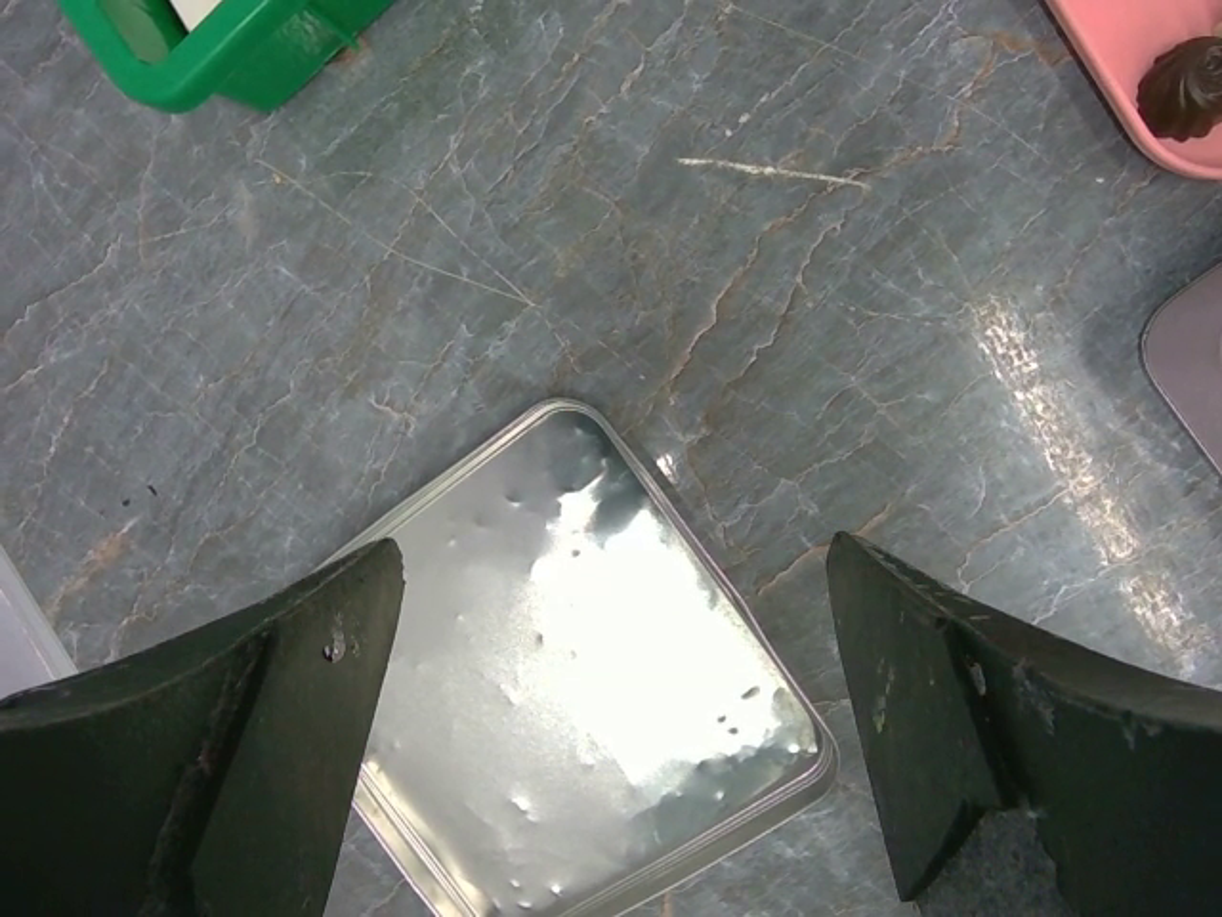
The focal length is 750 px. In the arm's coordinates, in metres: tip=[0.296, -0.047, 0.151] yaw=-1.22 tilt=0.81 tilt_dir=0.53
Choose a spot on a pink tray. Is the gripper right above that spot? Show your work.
Pink tray: at (1117, 37)
Going straight down, the gripper lands at: (686, 476)
Error right in the picture: about 0.141 m
Error up in the picture: about 0.146 m
Picture right, in the arm's axes = (cos(yaw), sin(yaw)) = (cos(-1.22), sin(-1.22)) = (0.344, -0.939)
Picture up, in the arm's axes = (-sin(yaw), cos(yaw)) = (0.939, 0.344)
Move = error right * picture right + error up * picture up = 0.141 * (0.344, -0.939) + 0.146 * (0.939, 0.344) = (0.186, -0.082) m
Goal = tip + move = (0.296, -0.047) + (0.186, -0.082) = (0.482, -0.129) m
Length of the move = sqrt(0.186^2 + (-0.082)^2) = 0.203 m
Lined up (within 0.02 m)? 0.203 >= 0.02, so no
